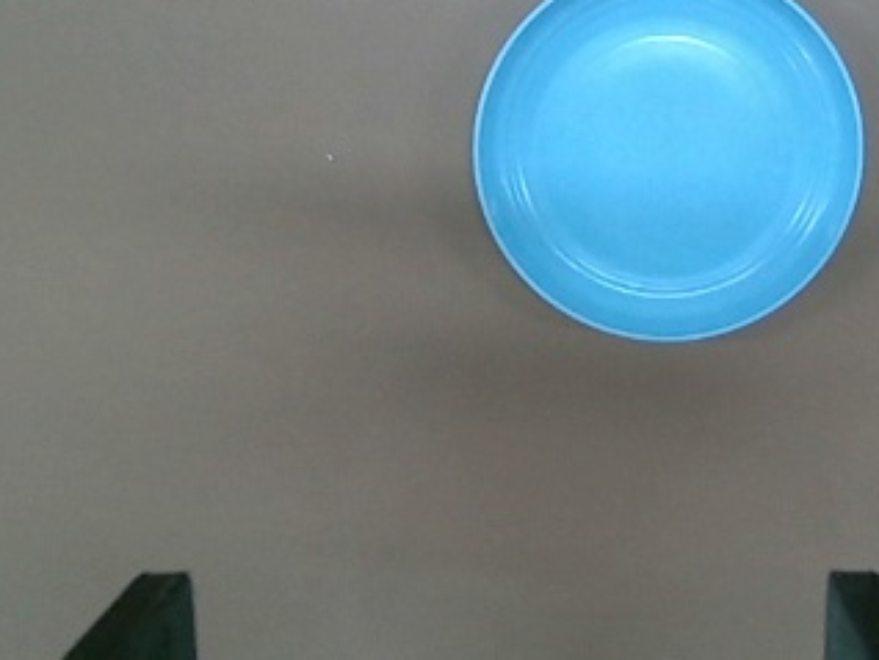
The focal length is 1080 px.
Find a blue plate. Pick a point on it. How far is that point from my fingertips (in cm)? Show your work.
Where the fingertips would meet: at (513, 596), depth ≈ 16.4 cm
Blue plate: at (667, 125), depth ≈ 55.8 cm
Forward = object depth - fingertip depth = 55.8 - 16.4 = 39.4 cm
Right of the fingertips ≈ 5.5 cm
Down from the fingertips ≈ -9.7 cm
Straight-line distance = sqrt(forward^2 + right^2 + down^2) = sqrt(39.4^2 + 5.5^2 + (-9.7)^2) = 40.9 cm
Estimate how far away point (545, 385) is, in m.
0.596
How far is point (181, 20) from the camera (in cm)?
56.5
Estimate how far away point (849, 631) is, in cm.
13.7
